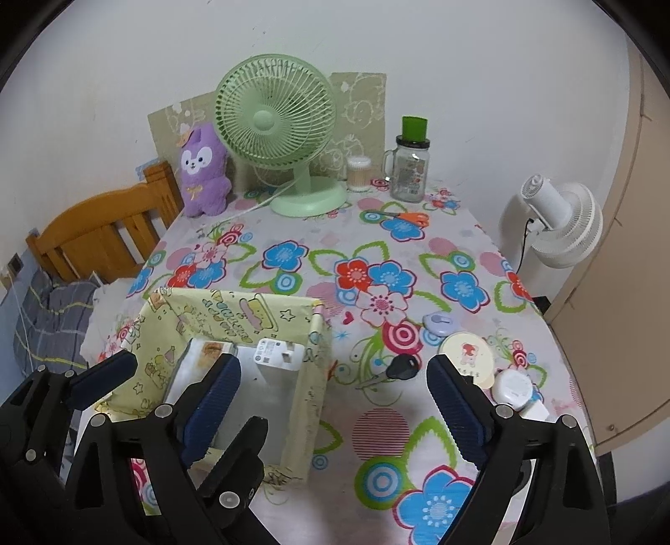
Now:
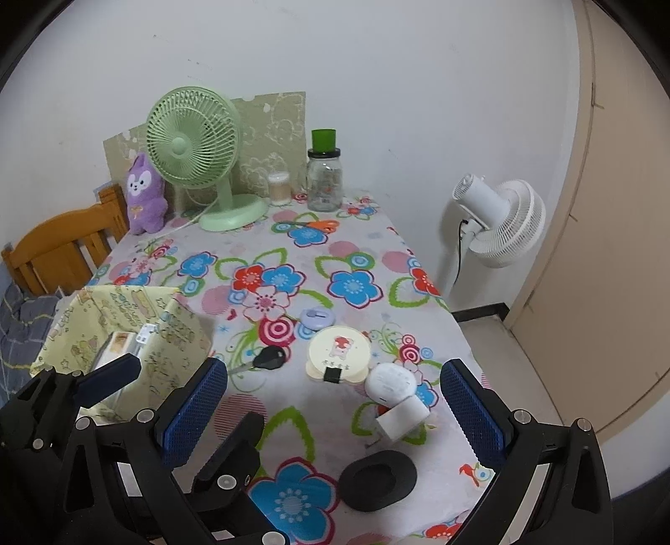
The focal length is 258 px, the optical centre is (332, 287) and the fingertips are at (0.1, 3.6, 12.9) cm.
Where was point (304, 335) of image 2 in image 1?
[430, 341]
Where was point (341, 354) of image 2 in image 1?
[470, 361]
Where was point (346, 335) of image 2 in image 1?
[471, 342]
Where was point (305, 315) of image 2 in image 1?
[430, 321]
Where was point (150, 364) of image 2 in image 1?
[309, 400]
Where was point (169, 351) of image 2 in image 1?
[318, 379]
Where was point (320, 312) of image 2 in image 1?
[443, 317]
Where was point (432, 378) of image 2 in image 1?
[538, 381]
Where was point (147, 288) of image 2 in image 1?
[255, 293]
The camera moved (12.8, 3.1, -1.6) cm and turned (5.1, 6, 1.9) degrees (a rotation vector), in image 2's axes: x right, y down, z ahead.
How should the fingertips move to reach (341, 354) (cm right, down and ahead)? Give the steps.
Same point in image 1: (470, 361)
Lens distortion: too large to triangulate
Depth ≈ 28.7 cm
Right of the camera ≈ 1.0 cm
Down from the camera ≈ 7.7 cm
From the fingertips = (right, down, depth) − fingertips = (1.0, 7.7, 28.7) − (0.1, 3.6, 12.9) = (0.9, 4.1, 15.8) cm
Would the fingertips close on that exact spot? no
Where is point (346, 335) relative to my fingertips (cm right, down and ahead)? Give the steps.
Same point in image 1: (471, 342)
Lens distortion: too large to triangulate
Depth ≈ 30.7 cm
Right of the camera = (x − centre x) × depth / focal length = (346 − 332) × 30.7 / 258 = 1.7 cm
Down from the camera = (y − centre y) × depth / focal length = (335 − 287) × 30.7 / 258 = 5.7 cm
From the fingertips = (right, down, depth) − fingertips = (1.7, 5.7, 30.7) − (0.1, 3.6, 12.9) = (1.6, 2.1, 17.8) cm
Would the fingertips close on that exact spot? no
